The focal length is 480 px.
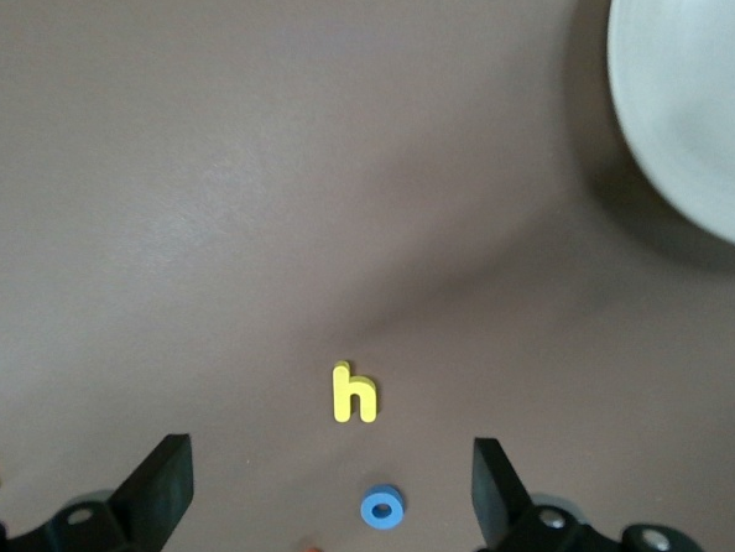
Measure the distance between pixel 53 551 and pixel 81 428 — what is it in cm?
22.6

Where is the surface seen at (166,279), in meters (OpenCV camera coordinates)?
(-0.111, 0.002, 0.262)

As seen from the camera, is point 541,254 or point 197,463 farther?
point 197,463

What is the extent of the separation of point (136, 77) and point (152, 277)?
10.4cm

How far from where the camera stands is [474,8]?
22.3 cm

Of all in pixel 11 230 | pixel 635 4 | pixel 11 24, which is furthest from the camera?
pixel 11 230

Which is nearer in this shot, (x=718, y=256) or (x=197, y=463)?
(x=718, y=256)

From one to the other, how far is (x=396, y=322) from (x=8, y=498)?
0.273 m

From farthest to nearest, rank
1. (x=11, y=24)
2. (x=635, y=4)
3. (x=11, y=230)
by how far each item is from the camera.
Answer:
1. (x=11, y=230)
2. (x=11, y=24)
3. (x=635, y=4)

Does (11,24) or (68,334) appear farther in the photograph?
(68,334)

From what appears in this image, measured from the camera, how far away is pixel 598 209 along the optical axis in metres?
0.240

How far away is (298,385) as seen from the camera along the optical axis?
10.74 inches

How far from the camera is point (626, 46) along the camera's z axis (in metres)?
0.207

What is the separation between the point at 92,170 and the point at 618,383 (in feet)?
1.004

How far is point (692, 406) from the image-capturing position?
0.861ft

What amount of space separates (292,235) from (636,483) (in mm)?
242

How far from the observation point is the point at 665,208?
0.238m

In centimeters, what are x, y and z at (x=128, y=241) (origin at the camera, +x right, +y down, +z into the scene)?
(-13.0, -1.9, 25.9)

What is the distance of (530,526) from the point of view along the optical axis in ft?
0.334

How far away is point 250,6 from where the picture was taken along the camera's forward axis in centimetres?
22.8

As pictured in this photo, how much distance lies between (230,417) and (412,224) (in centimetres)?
15.4

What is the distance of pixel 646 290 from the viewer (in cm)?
24.9

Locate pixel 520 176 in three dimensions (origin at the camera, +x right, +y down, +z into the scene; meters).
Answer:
(0.077, -0.050, 0.239)
